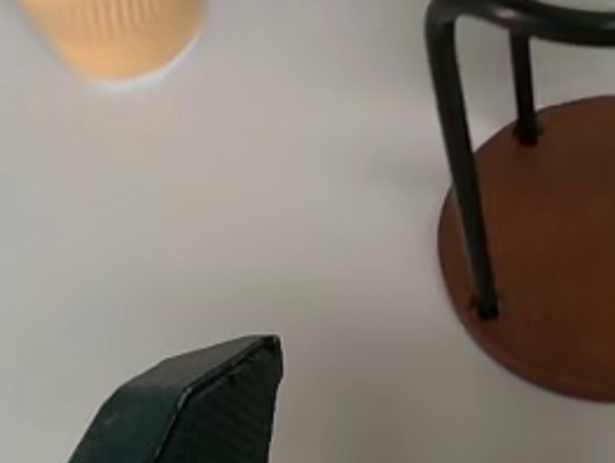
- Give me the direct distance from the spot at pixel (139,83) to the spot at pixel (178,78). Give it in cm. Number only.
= 1.4
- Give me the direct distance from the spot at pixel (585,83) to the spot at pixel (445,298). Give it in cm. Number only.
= 9.1
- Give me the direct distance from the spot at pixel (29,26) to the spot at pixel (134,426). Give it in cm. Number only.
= 32.5
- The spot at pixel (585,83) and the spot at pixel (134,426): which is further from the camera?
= spot at pixel (585,83)
